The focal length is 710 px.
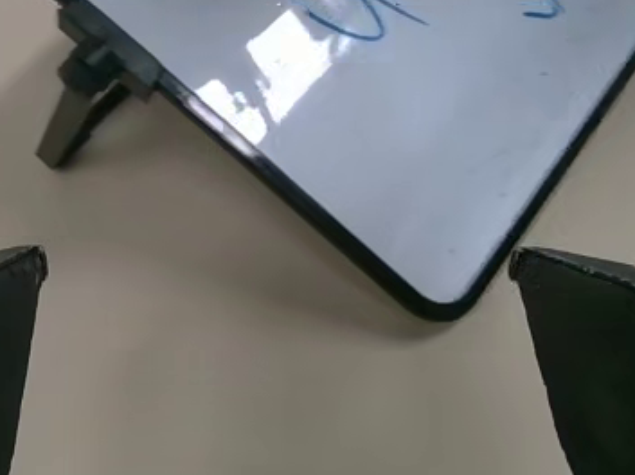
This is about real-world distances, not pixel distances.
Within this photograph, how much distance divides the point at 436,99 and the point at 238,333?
3.56 inches

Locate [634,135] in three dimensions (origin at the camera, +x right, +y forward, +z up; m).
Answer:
(0.096, 0.230, 0.032)

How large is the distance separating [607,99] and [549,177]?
37 mm

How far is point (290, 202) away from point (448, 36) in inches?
2.95

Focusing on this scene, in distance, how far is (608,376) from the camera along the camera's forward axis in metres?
0.085

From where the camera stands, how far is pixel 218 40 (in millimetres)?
194

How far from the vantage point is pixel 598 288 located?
88 mm

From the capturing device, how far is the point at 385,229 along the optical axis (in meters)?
0.198

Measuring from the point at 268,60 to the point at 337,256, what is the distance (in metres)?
0.064

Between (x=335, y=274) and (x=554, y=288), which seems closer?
(x=554, y=288)

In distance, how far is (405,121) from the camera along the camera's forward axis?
20.8cm

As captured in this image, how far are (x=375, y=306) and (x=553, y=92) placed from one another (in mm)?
86

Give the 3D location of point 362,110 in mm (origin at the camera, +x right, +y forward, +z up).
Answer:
(12, 204, 36)

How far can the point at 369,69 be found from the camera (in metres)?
0.208

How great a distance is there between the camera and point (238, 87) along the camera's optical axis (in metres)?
0.193

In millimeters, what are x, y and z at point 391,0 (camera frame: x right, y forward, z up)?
(22, 216, 72)

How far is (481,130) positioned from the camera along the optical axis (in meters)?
0.215

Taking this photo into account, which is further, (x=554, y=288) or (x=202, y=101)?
(x=202, y=101)

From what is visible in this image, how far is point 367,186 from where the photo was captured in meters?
0.199

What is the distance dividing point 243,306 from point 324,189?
0.157 ft
